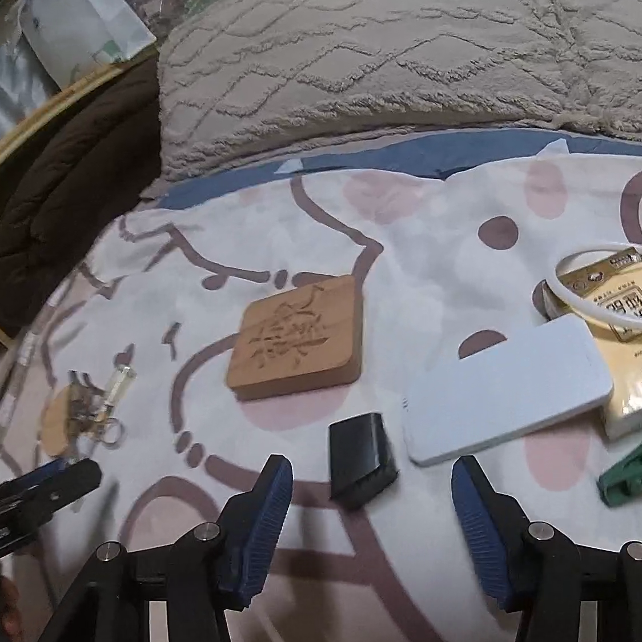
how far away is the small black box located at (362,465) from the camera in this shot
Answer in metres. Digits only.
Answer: 0.119
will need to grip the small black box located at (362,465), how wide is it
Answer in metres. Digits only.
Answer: 0.023
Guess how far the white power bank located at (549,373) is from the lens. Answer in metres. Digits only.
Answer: 0.117
